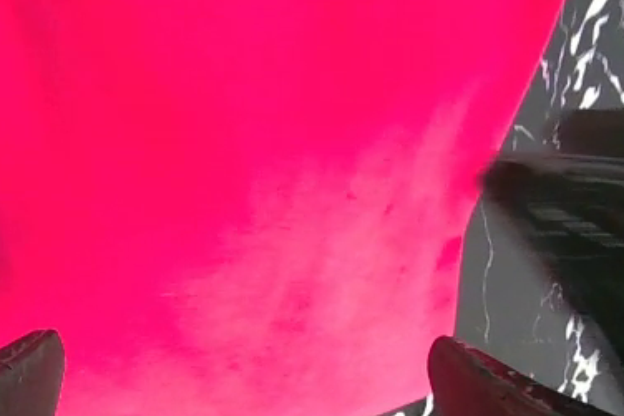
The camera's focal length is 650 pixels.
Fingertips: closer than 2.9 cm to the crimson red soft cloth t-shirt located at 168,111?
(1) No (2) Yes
1
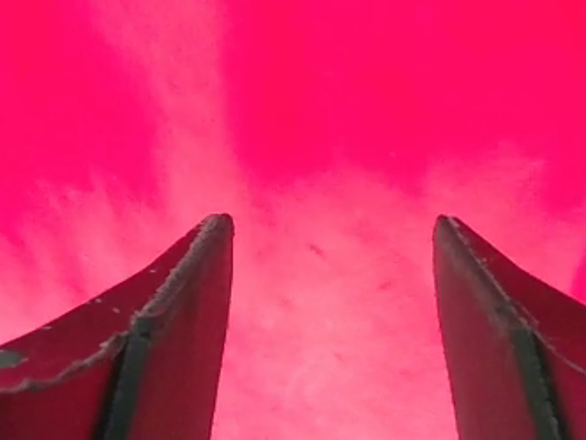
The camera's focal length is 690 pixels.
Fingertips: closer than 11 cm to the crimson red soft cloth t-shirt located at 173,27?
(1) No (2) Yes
2
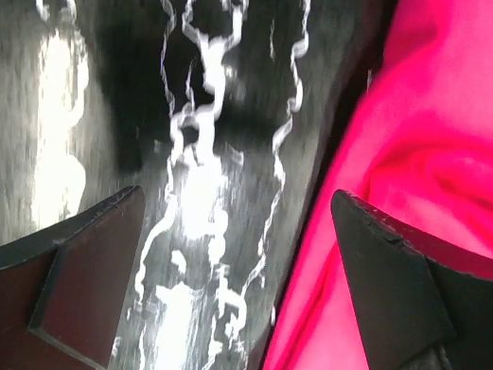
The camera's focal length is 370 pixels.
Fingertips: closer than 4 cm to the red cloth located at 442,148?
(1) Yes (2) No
2
